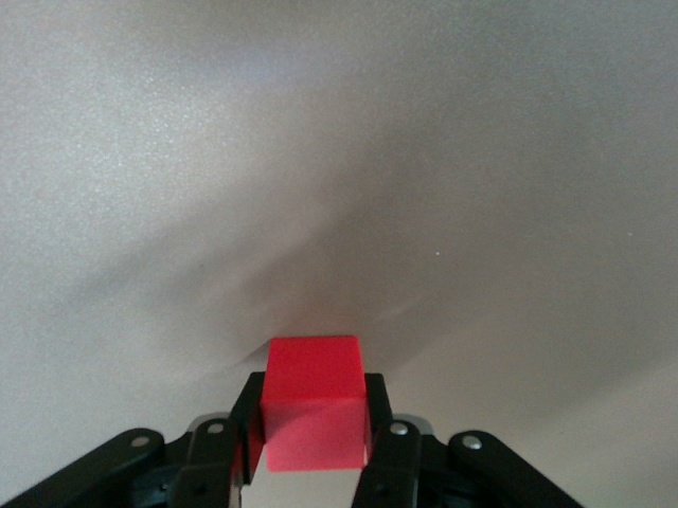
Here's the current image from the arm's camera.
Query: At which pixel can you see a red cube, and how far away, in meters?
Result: x=316, y=401, 0.14 metres
